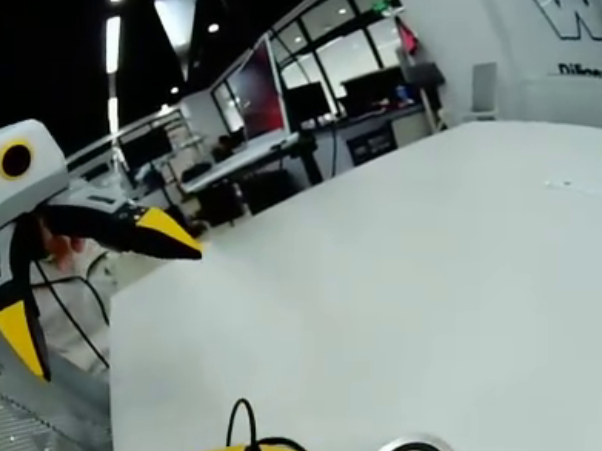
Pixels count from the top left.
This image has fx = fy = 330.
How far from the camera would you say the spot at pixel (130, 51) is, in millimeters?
2889

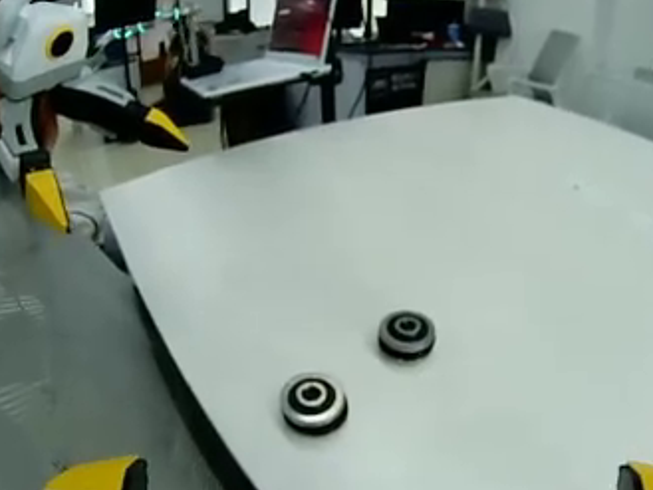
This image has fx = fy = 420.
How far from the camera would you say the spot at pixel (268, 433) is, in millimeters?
251

